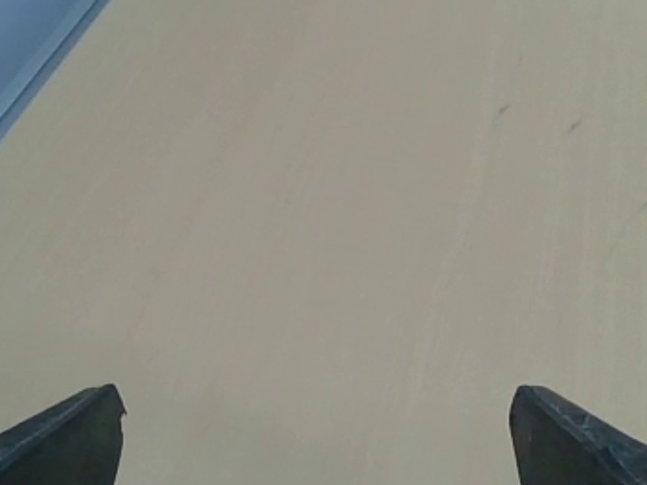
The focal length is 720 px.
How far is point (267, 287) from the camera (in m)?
0.279

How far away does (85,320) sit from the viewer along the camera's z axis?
0.273m

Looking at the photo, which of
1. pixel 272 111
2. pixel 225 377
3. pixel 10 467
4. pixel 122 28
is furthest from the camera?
pixel 122 28

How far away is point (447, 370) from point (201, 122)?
0.549ft

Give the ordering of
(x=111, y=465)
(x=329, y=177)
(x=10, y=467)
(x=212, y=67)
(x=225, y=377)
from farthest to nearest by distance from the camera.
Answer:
1. (x=212, y=67)
2. (x=329, y=177)
3. (x=225, y=377)
4. (x=111, y=465)
5. (x=10, y=467)

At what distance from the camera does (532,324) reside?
26.4 cm

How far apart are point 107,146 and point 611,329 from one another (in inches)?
9.01

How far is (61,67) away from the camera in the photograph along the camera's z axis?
372 millimetres

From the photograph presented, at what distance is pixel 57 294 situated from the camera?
28.1 cm

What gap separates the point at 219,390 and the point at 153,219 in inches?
3.46

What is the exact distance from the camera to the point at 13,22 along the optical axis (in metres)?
0.395

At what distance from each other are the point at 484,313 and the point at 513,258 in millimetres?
30

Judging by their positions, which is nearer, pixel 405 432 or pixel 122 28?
pixel 405 432

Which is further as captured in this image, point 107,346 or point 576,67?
point 576,67

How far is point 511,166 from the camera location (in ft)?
1.037

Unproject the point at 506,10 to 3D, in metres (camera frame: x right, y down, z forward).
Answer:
(0.096, -0.121, 0.389)

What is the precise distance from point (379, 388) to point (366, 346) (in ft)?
0.059

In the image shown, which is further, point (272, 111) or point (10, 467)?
point (272, 111)

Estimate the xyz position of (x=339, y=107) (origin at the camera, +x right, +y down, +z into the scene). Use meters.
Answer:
(0.007, -0.062, 0.344)

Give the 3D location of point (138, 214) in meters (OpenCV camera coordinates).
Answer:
(-0.077, -0.011, 0.306)

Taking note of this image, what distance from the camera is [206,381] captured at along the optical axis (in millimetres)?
254

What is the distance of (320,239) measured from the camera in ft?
0.962

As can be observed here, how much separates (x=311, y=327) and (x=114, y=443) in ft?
0.416
